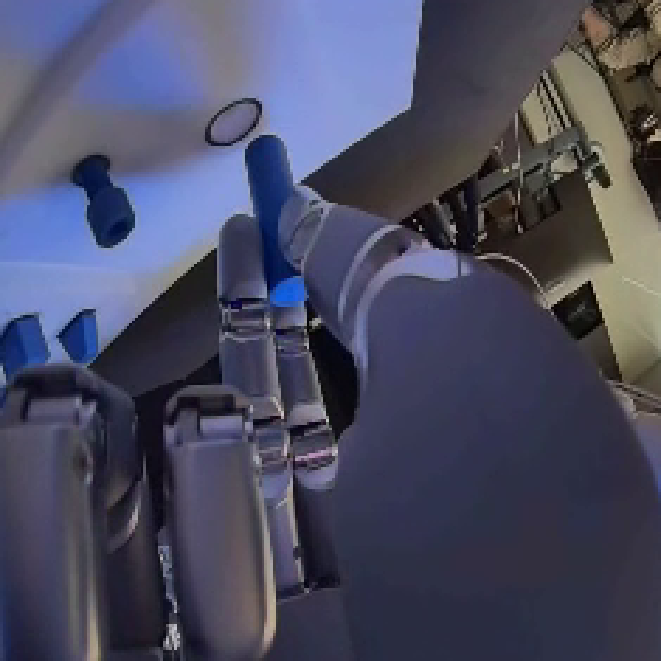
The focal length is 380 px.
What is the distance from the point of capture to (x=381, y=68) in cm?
16.4

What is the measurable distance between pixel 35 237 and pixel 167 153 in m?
0.051

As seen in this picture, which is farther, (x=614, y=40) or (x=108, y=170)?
(x=614, y=40)

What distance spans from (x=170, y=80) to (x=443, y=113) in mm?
239

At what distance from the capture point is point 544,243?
1.296 meters

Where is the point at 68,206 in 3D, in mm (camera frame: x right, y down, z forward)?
(-87, -33, 108)

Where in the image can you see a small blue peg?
[268, 192]

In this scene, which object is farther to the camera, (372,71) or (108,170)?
(372,71)

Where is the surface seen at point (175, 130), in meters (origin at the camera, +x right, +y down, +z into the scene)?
(-0.051, -0.052, 0.114)

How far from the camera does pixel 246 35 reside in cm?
9.8

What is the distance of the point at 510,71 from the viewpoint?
0.260m

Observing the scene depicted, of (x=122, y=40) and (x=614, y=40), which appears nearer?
(x=122, y=40)

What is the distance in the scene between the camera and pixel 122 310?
0.712ft

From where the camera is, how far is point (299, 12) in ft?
0.343

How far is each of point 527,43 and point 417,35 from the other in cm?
13.4

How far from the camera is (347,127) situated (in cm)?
20.1

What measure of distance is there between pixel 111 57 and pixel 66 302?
0.114m

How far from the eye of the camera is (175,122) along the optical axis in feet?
0.364
